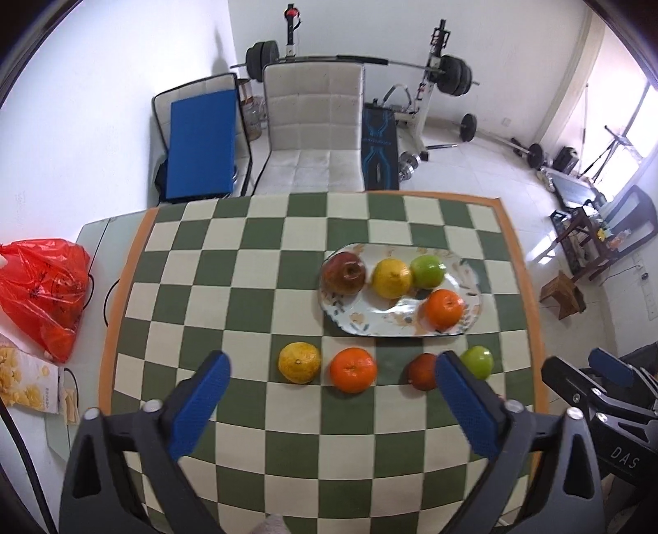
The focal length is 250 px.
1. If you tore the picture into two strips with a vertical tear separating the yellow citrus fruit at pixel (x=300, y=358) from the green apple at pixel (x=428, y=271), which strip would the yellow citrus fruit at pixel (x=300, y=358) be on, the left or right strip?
left
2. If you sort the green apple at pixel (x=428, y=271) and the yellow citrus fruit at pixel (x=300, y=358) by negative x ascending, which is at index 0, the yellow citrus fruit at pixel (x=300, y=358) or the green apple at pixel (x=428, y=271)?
the green apple
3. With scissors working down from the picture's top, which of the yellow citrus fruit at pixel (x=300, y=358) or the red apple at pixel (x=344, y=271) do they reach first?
the red apple
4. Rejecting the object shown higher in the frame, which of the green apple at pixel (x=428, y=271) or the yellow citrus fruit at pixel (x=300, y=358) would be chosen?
the yellow citrus fruit
